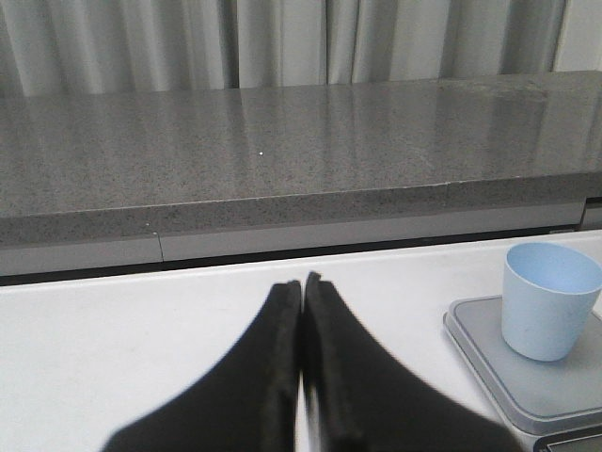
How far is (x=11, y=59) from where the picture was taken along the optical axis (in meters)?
1.001

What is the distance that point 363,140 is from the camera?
2.445ft

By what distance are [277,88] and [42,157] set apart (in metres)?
0.566

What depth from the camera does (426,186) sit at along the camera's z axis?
23.14 inches

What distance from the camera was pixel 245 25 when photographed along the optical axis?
1.040 m

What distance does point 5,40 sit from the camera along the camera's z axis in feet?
3.203

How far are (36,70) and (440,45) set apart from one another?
0.920 m

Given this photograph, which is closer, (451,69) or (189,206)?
(189,206)

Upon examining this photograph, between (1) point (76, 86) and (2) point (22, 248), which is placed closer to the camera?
(2) point (22, 248)

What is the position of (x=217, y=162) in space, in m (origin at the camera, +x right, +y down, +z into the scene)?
(-0.121, -0.061, 0.664)

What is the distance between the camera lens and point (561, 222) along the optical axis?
0.670m

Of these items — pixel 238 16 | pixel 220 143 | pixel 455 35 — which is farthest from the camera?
pixel 455 35

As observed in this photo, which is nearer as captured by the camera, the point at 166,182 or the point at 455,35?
the point at 166,182

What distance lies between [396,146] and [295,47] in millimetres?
480

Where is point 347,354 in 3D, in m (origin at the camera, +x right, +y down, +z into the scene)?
(0.008, 0.026, 0.082)

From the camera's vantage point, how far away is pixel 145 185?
597mm

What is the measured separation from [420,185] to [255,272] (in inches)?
9.31

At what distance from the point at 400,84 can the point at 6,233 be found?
2.899 ft

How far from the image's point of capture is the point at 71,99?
101.6 cm

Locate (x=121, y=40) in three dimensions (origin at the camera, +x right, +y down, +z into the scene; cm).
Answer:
(-40.2, -36.8, 103.9)

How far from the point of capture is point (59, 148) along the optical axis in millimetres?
728

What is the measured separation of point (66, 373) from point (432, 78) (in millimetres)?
1027

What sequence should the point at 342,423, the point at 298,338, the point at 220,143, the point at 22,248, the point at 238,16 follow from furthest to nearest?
the point at 238,16 → the point at 220,143 → the point at 22,248 → the point at 298,338 → the point at 342,423
